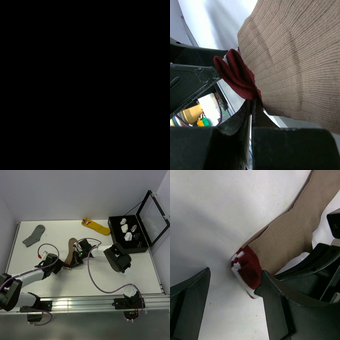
Operator: left or right of the jaws: the cuff near (246, 269)
Robot: Right.
